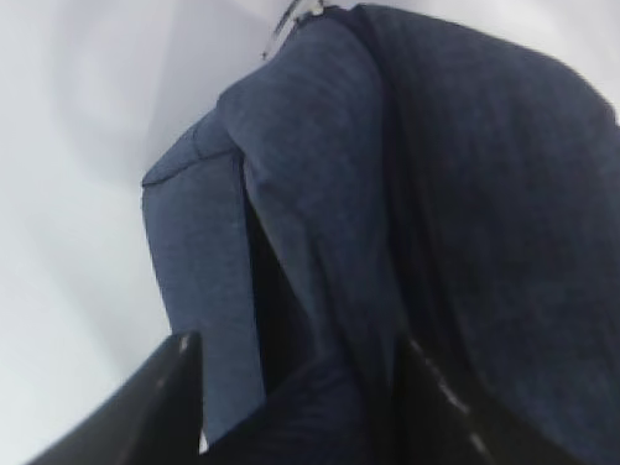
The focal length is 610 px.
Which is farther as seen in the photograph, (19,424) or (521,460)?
(19,424)

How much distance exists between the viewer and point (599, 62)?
33.1cm

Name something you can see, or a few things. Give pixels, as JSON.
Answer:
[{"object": "bag", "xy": [485, 191]}, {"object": "strap", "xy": [300, 418]}]

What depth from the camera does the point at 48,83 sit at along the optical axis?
0.264 m

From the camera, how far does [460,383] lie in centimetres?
9.8

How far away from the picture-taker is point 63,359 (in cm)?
27.4

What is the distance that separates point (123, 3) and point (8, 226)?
111 millimetres

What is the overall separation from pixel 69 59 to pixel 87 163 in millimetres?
46

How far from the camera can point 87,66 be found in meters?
0.267

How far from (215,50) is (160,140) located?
4.8 cm

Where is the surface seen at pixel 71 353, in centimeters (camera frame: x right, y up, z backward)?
(-10.8, -5.5, -27.5)

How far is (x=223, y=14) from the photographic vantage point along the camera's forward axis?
0.894 feet

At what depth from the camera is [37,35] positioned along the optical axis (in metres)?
0.261

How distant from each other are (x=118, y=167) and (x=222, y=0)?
0.292ft

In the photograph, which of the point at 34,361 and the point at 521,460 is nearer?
the point at 521,460

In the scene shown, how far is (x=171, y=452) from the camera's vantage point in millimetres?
94

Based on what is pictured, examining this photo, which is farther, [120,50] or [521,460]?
[120,50]

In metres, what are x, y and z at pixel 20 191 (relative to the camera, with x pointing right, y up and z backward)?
(-0.127, 0.018, -0.265)
